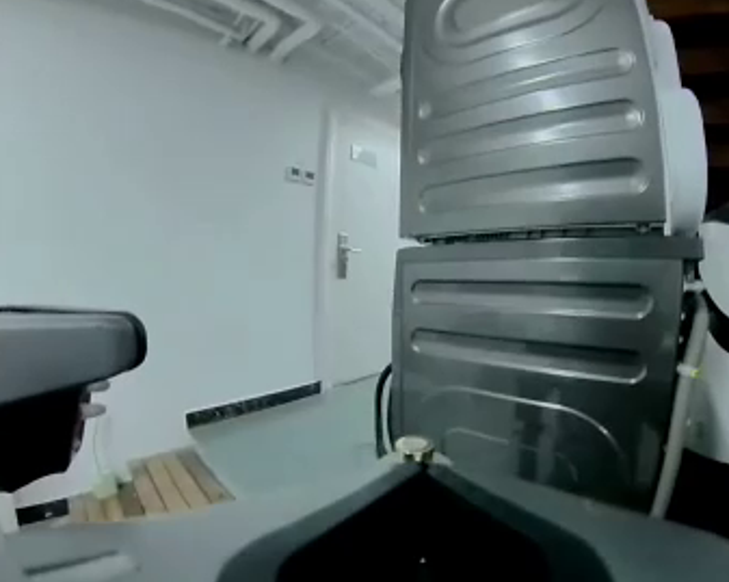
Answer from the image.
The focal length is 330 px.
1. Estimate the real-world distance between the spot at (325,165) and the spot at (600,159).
79.6 inches
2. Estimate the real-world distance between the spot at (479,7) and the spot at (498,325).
23.7 inches
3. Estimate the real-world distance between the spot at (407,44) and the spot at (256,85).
61.6 inches
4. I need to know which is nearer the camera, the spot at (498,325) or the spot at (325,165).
the spot at (498,325)
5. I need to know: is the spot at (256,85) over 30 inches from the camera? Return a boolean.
true
